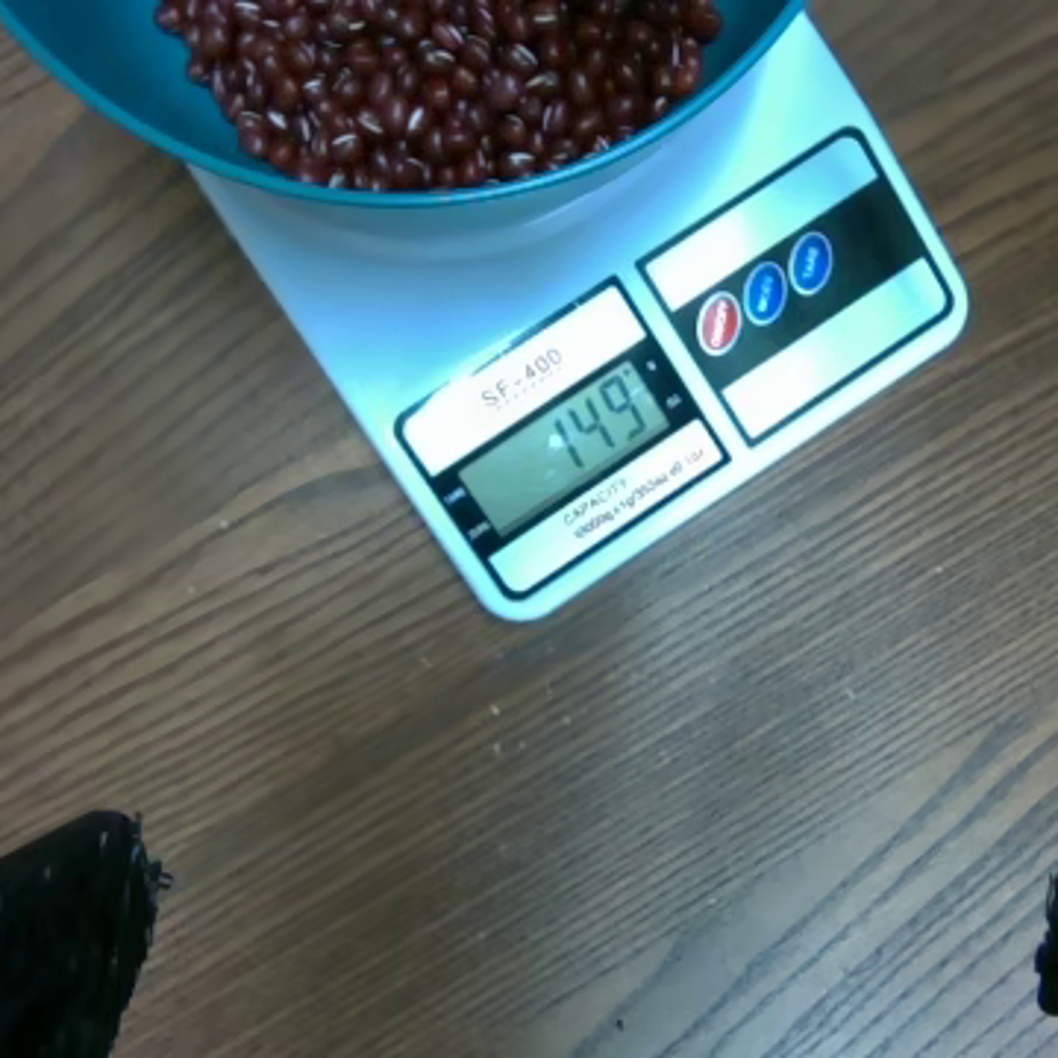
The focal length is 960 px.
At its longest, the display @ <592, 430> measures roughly 0.05 meters.
